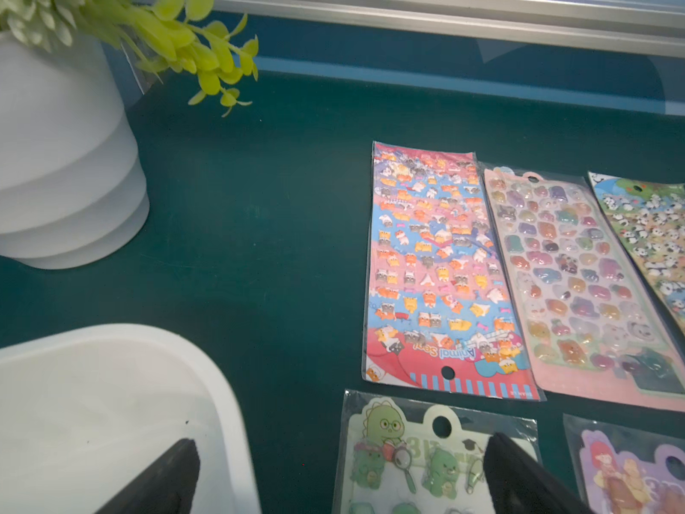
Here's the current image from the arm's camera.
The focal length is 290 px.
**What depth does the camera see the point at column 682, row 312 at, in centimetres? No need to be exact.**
19 cm

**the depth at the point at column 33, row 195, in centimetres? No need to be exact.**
14 cm

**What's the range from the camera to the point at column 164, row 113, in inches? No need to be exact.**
12 in

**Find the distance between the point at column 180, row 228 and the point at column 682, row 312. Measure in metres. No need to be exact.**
0.35 m

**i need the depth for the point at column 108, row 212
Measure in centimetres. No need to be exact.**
17 cm

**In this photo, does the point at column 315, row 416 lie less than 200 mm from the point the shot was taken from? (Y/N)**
Y

